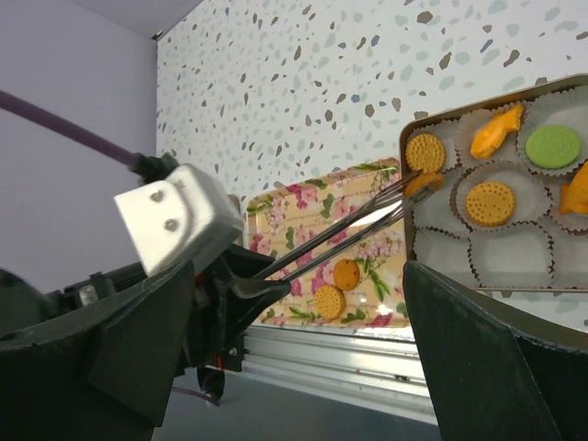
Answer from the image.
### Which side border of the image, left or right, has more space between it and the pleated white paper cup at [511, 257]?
left

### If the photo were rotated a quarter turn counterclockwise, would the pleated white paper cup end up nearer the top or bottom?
top

